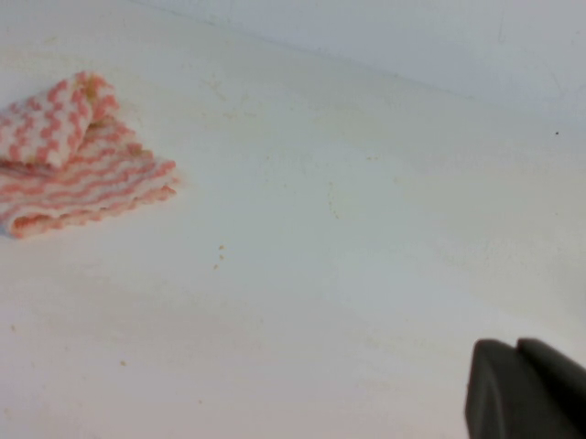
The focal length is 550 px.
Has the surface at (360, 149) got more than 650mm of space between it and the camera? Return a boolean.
false
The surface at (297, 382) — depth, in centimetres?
The surface at (297, 382) sits about 25.9cm away.
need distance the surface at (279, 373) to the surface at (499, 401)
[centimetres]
Close to 17.6cm.
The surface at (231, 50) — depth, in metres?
It's about 0.498m away.
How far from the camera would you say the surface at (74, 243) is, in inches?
That's 11.4in.
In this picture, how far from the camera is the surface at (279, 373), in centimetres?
The depth is 26.0cm.
